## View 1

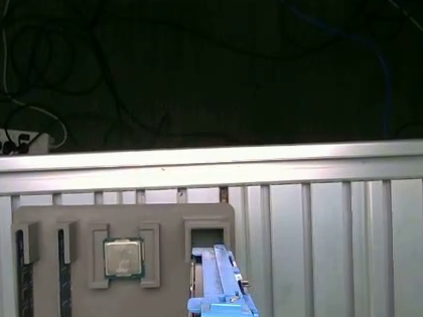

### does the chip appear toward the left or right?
Left

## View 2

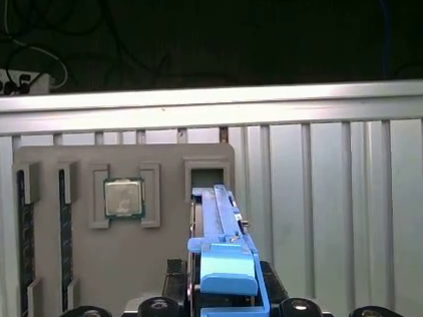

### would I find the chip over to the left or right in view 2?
Left

